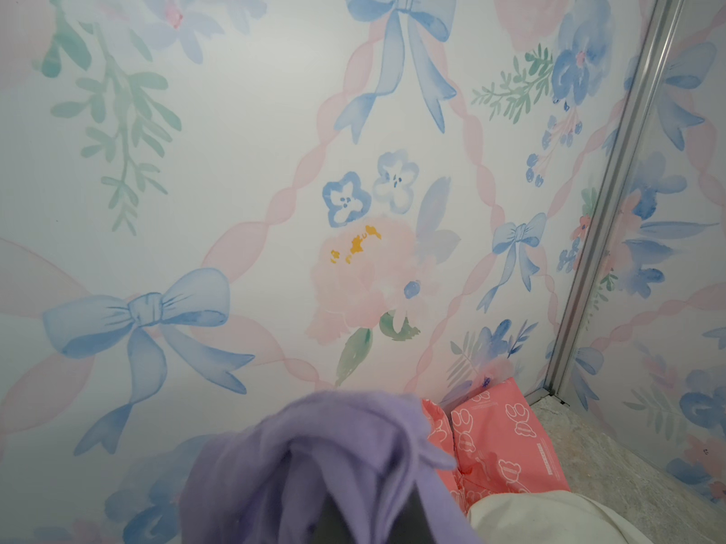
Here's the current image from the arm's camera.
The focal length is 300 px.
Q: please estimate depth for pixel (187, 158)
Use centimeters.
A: Around 27.6 centimeters.
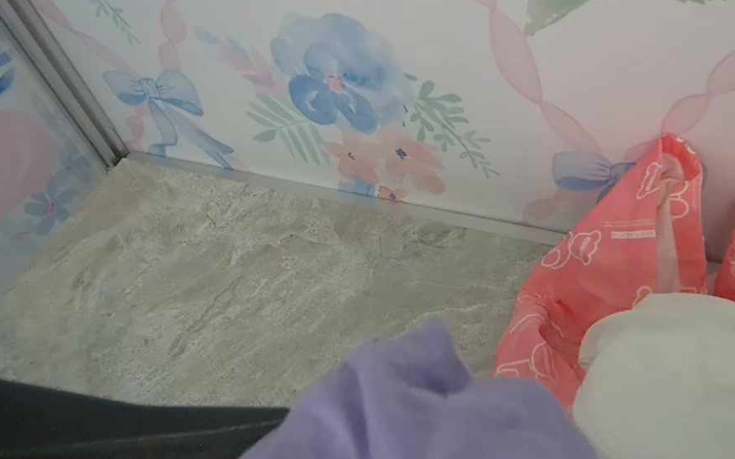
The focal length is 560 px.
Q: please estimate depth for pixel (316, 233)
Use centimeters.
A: Around 65.3 centimeters.
